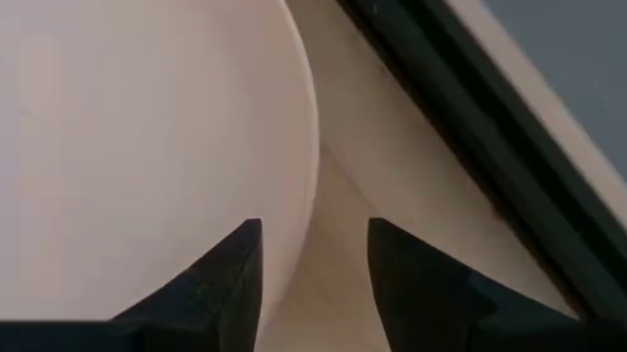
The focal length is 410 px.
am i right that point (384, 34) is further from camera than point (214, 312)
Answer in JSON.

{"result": true}

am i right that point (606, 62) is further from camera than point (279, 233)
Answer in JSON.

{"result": true}

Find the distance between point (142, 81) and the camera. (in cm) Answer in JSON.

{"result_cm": 13.1}

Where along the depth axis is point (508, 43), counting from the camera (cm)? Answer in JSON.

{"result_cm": 13.8}

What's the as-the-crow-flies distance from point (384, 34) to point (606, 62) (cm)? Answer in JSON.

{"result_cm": 7.6}

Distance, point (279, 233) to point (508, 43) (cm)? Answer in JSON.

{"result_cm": 9.7}

